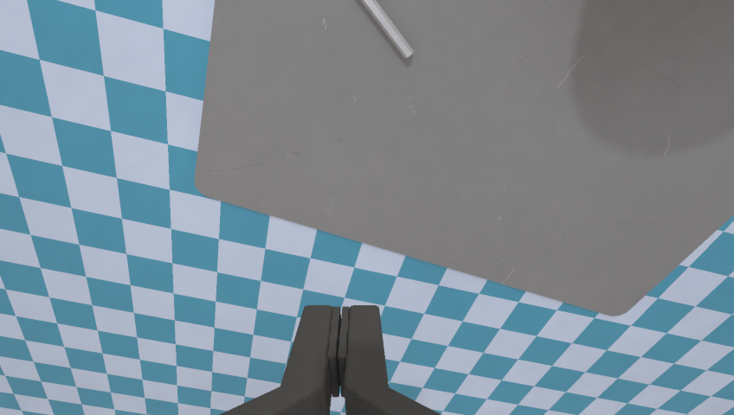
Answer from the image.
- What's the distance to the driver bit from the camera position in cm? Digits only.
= 14.8
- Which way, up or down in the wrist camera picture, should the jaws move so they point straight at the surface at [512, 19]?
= up
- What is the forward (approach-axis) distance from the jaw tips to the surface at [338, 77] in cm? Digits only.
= 8.6
